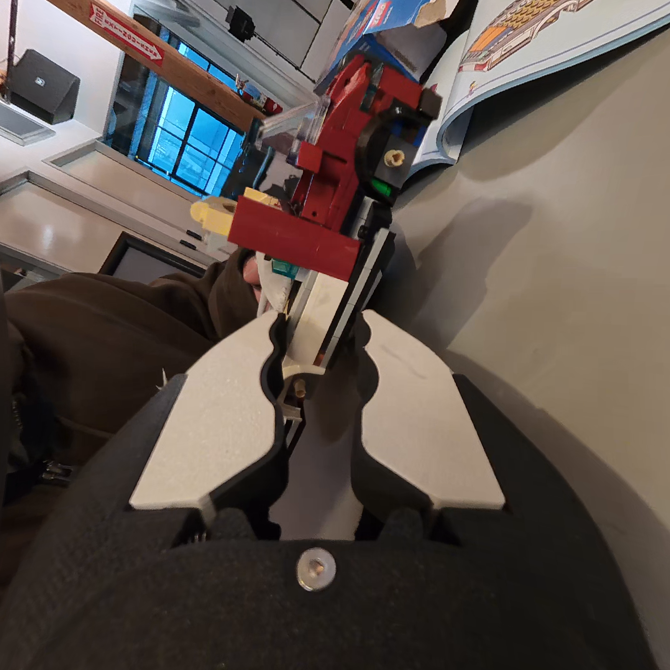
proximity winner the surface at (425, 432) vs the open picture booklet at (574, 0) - The surface at (425, 432).
